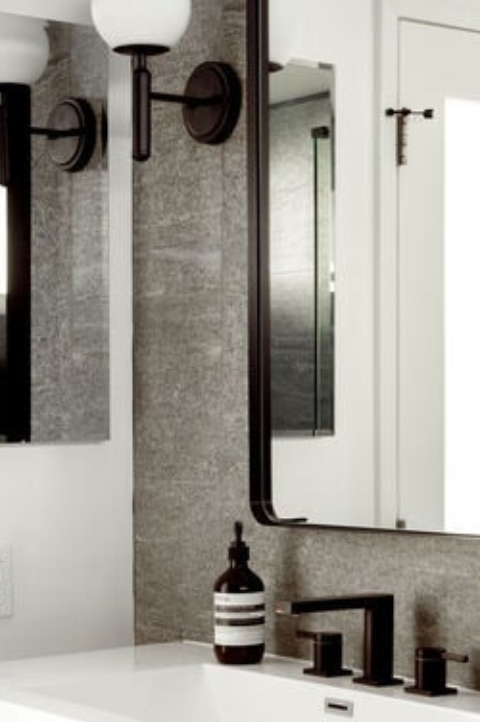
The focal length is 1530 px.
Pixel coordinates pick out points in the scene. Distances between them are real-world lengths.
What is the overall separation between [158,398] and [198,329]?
141 mm

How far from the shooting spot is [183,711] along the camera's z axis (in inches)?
79.6

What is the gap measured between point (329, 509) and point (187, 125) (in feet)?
2.12

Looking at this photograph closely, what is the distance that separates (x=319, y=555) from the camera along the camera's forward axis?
213cm

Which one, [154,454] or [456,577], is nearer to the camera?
[456,577]

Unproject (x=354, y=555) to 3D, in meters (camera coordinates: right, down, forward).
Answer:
(0.16, 0.26, 2.07)

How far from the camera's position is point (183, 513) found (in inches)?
93.0

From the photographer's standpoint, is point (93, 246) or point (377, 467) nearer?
point (377, 467)

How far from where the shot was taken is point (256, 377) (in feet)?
7.22

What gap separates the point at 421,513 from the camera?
6.30 feet

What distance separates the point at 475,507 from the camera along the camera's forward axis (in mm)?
1851

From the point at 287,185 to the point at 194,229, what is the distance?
0.81 feet

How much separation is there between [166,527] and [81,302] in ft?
1.23

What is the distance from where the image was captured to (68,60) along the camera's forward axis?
2.39 meters

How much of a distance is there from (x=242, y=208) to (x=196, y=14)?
33 cm

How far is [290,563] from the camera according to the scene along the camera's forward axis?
2.17 metres

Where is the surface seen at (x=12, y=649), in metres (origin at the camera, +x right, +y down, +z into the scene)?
(-0.35, 0.44, 2.31)

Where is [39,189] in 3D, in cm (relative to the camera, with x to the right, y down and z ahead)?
(-30, -26, 235)

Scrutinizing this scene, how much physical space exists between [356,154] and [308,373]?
31 centimetres

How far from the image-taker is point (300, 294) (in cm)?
214
